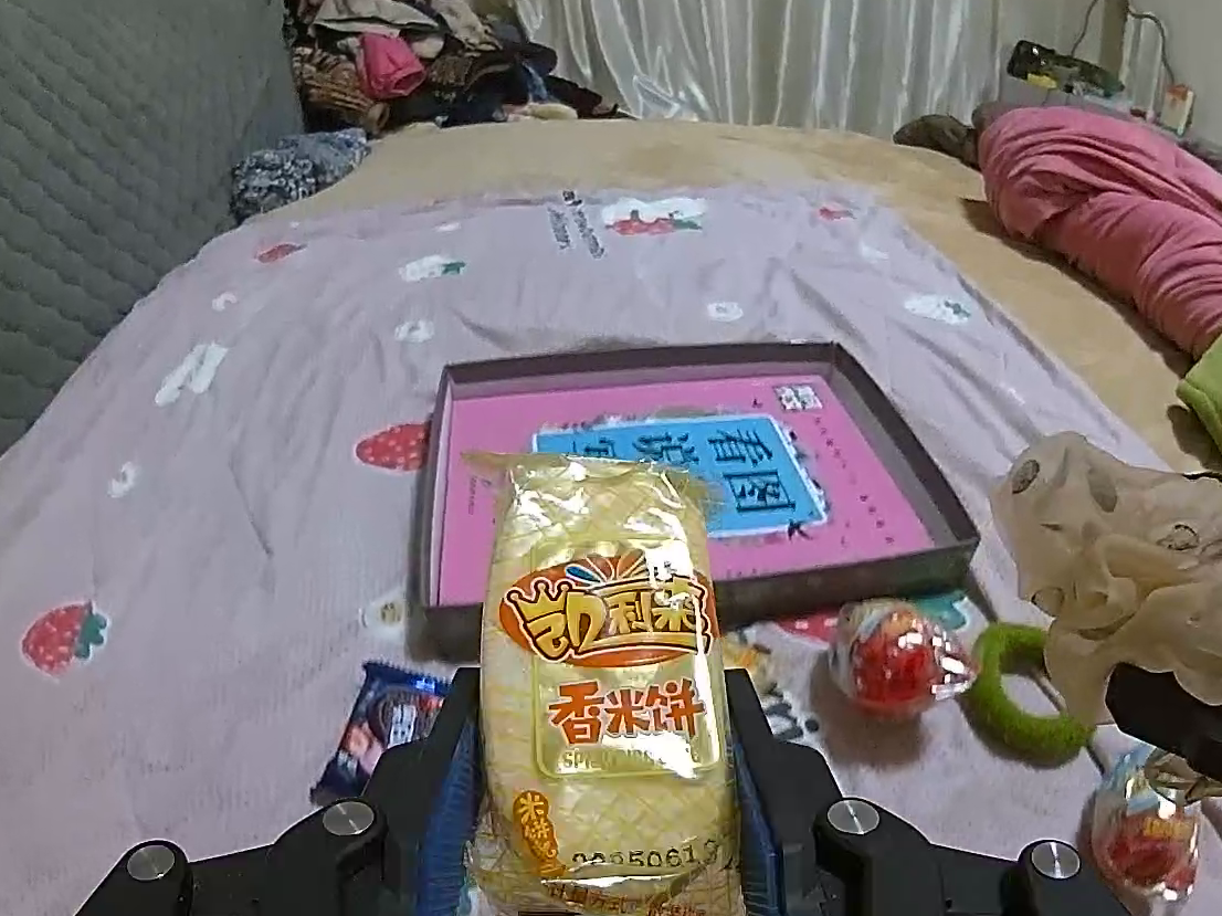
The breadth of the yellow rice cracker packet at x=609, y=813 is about 1.5 in.
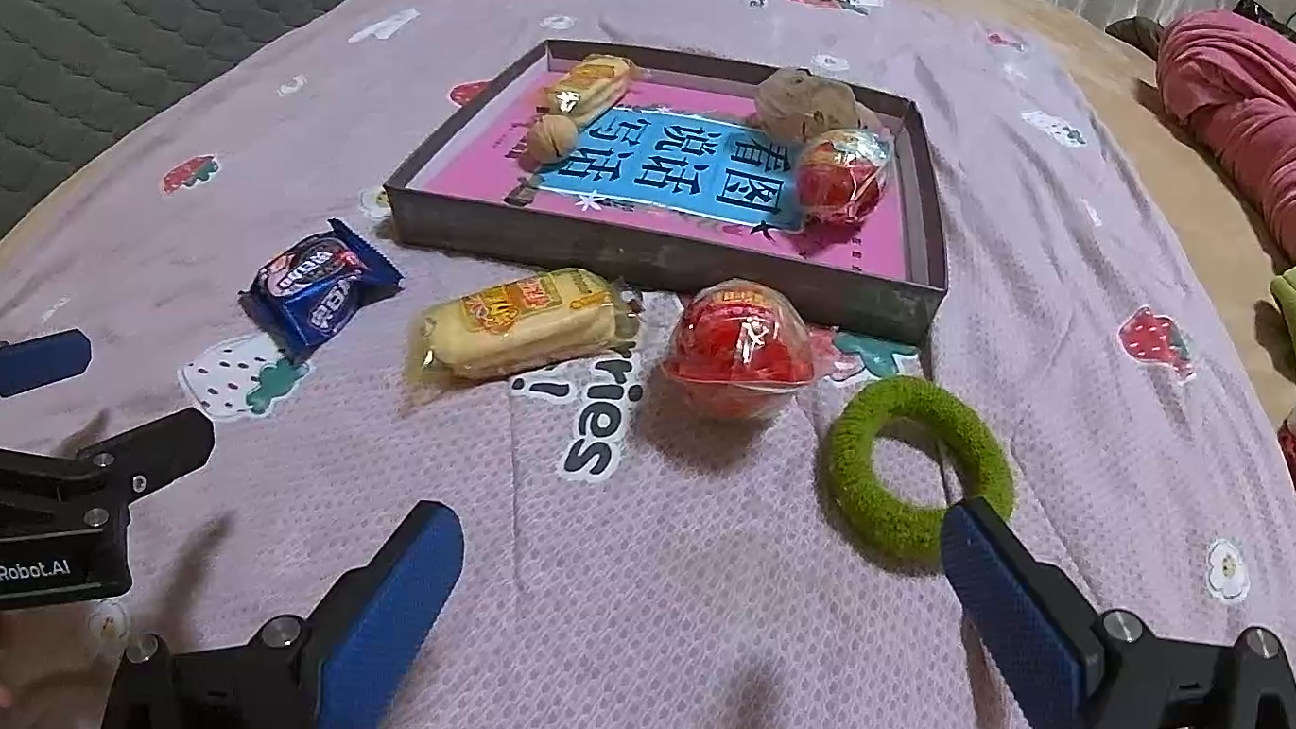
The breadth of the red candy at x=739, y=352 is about 1.9 in.
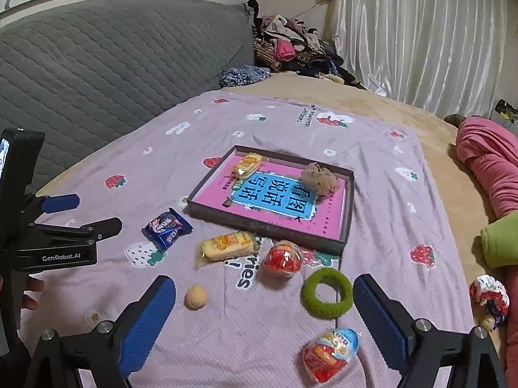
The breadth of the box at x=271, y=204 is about 12.6 in.
